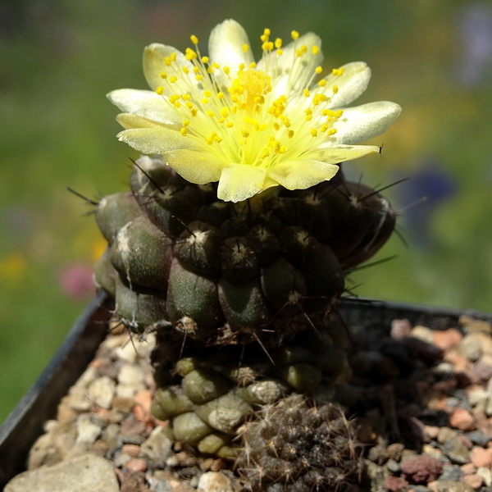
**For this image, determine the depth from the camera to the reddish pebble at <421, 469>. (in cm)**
12.2

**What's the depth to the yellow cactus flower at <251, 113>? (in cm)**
11.7

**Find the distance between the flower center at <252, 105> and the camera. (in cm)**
11.7

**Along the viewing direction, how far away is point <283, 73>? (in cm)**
12.5

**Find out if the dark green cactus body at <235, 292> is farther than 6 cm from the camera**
yes

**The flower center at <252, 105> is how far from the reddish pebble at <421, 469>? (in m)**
0.051

